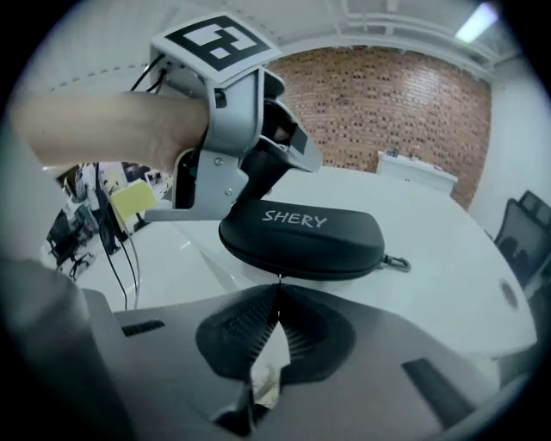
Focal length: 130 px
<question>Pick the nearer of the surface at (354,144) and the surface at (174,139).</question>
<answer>the surface at (174,139)</answer>
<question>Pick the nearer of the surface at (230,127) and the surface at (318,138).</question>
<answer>the surface at (230,127)</answer>
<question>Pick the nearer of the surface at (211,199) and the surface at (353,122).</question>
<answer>the surface at (211,199)</answer>
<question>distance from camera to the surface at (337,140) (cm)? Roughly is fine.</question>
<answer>roughly 165 centimeters</answer>
